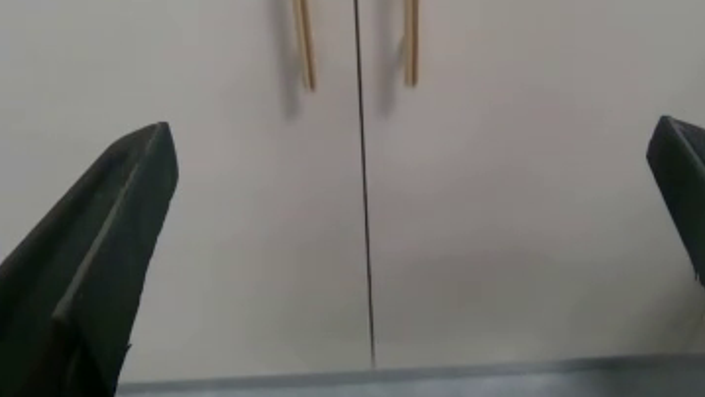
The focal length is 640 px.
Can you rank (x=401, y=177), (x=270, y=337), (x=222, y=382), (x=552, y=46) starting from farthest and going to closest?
(x=222, y=382) > (x=270, y=337) > (x=401, y=177) > (x=552, y=46)

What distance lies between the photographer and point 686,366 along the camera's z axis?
3.098ft

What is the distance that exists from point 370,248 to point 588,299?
0.282m

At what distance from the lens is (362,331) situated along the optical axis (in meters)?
0.781

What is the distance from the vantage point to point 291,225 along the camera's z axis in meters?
0.642

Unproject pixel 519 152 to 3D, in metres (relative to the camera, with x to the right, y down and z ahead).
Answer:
(0.154, -0.043, 0.593)

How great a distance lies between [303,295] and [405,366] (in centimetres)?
20.4

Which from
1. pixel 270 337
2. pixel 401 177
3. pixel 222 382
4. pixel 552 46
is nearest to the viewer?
pixel 552 46

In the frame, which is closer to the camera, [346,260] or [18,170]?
[18,170]

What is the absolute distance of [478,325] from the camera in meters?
0.787

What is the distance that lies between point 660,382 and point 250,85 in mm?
759

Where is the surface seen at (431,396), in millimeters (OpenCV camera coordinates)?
(112, 285, 938)

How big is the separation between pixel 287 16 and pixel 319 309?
1.222 feet

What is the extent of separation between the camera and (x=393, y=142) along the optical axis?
1.894ft

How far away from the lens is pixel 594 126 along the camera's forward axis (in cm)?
57.7

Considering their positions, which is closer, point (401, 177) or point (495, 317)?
point (401, 177)

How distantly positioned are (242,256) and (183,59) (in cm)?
23.9

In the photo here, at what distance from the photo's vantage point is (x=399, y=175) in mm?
605

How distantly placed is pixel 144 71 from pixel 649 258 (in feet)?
1.846

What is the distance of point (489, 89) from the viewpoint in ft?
1.774

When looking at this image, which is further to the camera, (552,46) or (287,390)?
(287,390)

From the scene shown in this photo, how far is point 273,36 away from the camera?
49.1 cm

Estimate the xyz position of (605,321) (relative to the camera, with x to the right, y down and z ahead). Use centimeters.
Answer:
(31.3, 15.2, 79.3)
